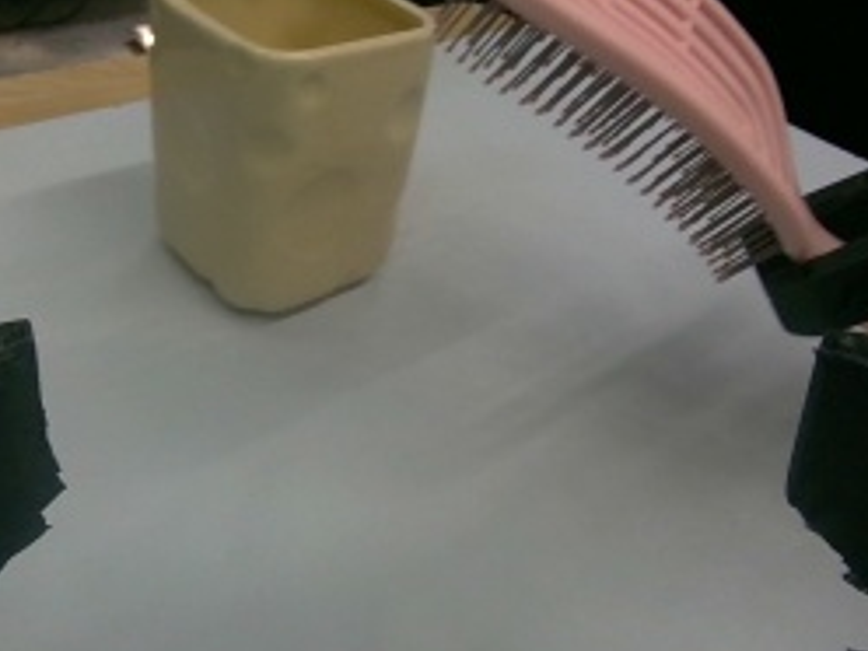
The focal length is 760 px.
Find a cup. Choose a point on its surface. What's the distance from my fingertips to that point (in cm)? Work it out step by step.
Where the fingertips would meet: at (411, 376), depth ≈ 11.4 cm
Cup: at (267, 243), depth ≈ 27.4 cm
Ahead = object depth - fingertip depth = 27.4 - 11.4 = 16.0 cm
Right of the fingertips ≈ -3.8 cm
Down from the fingertips ≈ -3.7 cm
Distance = √(ahead² + right² + down²) = √(16.0² + (-3.8)² + (-3.7)²) = 16.9 cm
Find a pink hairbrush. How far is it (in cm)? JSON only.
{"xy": [586, 22], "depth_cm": 17.0}
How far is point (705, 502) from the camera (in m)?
0.267
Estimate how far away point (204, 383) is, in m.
0.276
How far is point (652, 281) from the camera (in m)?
0.363
